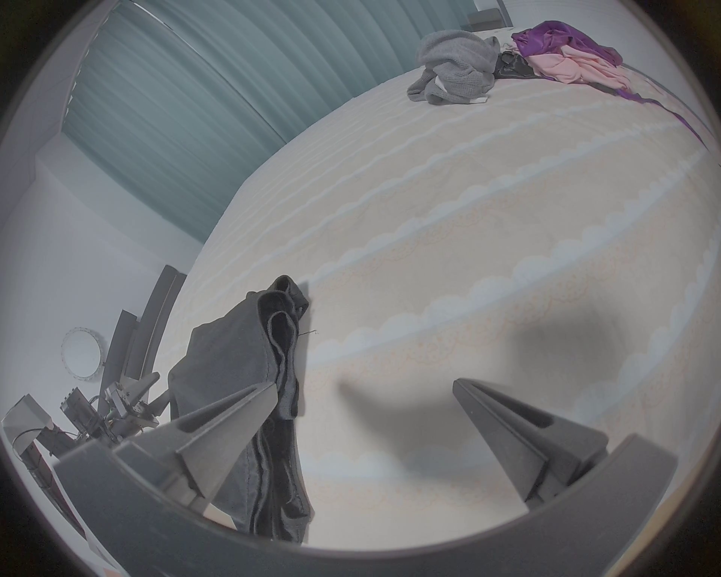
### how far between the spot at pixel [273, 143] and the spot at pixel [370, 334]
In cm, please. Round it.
roughly 167 cm

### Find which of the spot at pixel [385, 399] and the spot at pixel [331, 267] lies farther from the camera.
the spot at pixel [331, 267]

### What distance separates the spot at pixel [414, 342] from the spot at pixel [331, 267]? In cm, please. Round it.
roughly 10 cm

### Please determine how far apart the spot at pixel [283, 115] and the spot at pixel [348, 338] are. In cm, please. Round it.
roughly 162 cm

